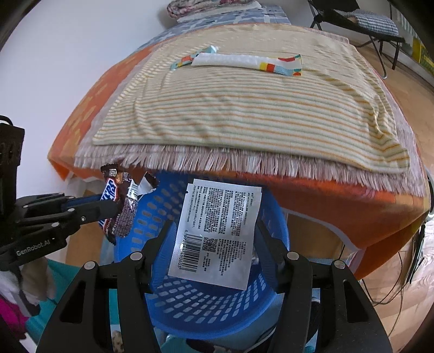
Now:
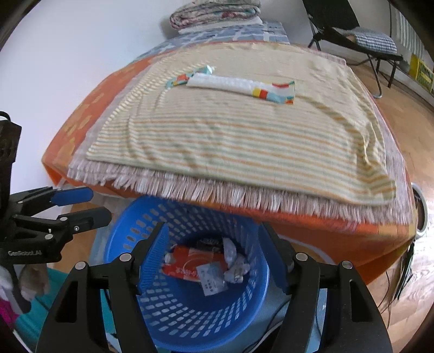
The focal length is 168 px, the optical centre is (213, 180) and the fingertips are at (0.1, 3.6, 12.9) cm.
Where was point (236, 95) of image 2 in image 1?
[244, 70]
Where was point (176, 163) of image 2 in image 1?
[187, 136]
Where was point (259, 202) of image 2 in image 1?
[276, 168]
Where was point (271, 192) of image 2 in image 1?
[287, 158]
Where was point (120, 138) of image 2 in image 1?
[127, 120]
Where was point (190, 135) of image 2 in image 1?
[199, 108]
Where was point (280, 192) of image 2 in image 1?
[297, 157]
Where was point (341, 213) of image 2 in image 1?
[359, 179]
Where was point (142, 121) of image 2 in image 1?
[149, 101]
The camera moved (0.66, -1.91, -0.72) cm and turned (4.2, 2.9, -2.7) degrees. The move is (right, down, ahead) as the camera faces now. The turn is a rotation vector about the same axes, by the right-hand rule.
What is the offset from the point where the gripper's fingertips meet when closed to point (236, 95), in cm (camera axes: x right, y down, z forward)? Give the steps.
Match in image 1: (244, 70)
Lens distortion: too large to triangulate
Depth ≈ 23.9 cm
Right of the camera ≈ 3.7 cm
Down from the camera ≈ -13.4 cm
Offset = (right, down, depth) - fingertips = (3.7, -13.4, 23.9) - (0.1, 3.6, 12.9) = (3.6, -17.0, 11.0) cm
Between the fingers? no
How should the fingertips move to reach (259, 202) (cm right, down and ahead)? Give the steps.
Match in image 1: (276, 168)
Lens distortion: small
Corrected for the turn = (276, 168) rotated by (-4.2, -2.9, 2.7) degrees = (267, 183)
Shift in y = 183 - 202 = -19 px
Pixels from centre = 183 - 180 = 3 px
Depth = (focal length · move down - pixels from centre · move ahead) / shift = (168 · (-1.91) - 3 · (-0.72)) / (-19) = (-320.88 - (-2.16)) / (-19) = -318.72 / (-19) = 16.8 cm
Right of the camera ≈ 4.8 cm
Down from the camera ≈ 2.3 cm
Offset = (right, down, depth) - fingertips = (4.8, 2.3, 16.8) - (0.1, 3.6, 12.9) = (4.7, -1.3, 3.9) cm
Between the fingers? no
